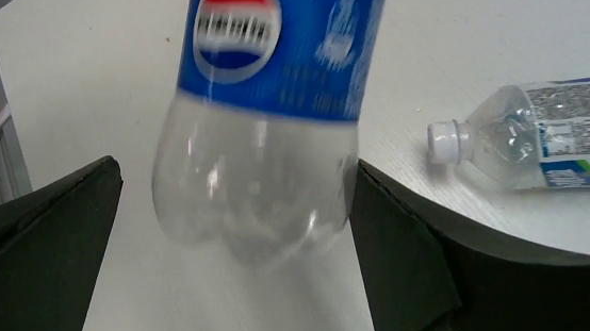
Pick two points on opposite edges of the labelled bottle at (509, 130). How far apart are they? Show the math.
Actual size ≈ 7.0 cm
Opposite edges: (508, 86), (511, 189)
Size in pixels = √((511 - 508)² + (189 - 86)²) = 103 px
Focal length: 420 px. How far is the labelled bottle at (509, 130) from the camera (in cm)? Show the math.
Depth = focal length · actual size / size in pixels = 420 · 7.0 / 103 = 28.5 cm
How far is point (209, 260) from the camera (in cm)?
34.9
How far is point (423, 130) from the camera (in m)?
0.343
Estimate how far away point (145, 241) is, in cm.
37.5
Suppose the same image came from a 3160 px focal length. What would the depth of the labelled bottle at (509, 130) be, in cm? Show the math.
Depth = focal length · actual size / size in pixels = 3160 · 7.0 / 103 = 214.8 cm
